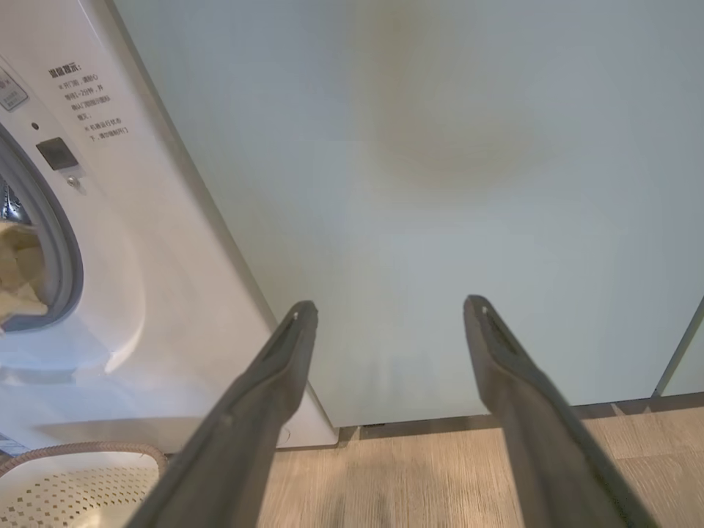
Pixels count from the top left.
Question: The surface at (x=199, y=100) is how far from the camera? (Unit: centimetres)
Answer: 23 cm

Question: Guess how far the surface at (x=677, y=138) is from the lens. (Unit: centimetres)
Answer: 22 cm

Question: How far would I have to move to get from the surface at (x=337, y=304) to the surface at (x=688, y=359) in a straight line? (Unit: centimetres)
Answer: 41 cm

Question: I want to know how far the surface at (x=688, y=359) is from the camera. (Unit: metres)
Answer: 0.37 m

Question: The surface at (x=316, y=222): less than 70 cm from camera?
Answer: Yes

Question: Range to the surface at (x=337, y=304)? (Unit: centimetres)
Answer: 34 cm

